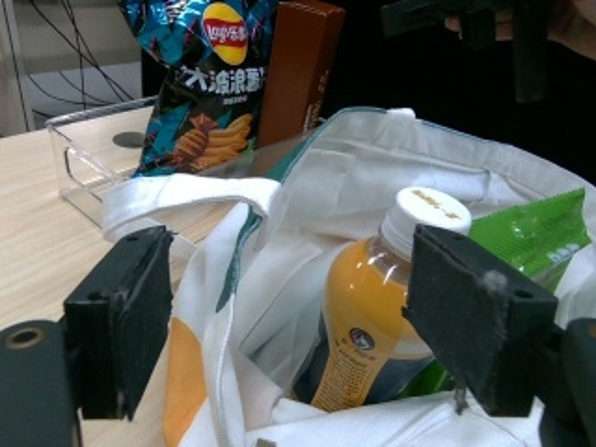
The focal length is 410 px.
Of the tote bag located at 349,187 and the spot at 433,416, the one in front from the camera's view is the spot at 433,416.
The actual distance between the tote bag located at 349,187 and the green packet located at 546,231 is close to 14.9 cm.
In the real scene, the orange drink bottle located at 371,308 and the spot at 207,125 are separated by 28.9 cm, point to point.
